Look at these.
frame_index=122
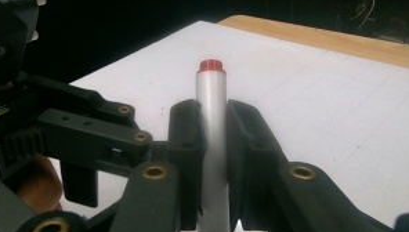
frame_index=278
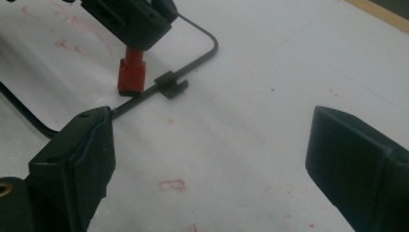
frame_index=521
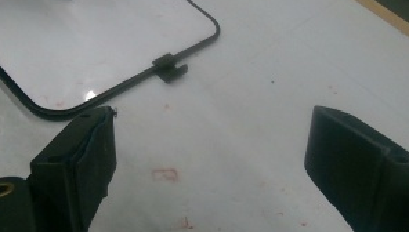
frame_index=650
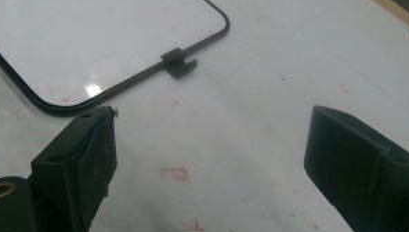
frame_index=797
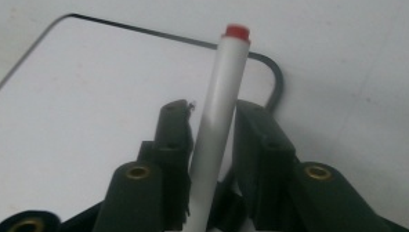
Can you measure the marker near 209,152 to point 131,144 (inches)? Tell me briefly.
Close to 2.9 in.

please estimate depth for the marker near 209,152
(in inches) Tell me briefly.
Around 3.6 in.

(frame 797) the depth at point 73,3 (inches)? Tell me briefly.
Roughly 10.0 in.

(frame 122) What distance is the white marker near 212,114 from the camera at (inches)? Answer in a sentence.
I'd estimate 3.7 in.

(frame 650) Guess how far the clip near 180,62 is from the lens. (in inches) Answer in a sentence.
The camera is 7.8 in from the clip near 180,62.

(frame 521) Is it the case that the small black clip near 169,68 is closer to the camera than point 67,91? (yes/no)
No

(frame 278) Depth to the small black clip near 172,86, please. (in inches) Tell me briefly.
Looks like 8.4 in.

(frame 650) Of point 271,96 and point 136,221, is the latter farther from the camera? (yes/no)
No

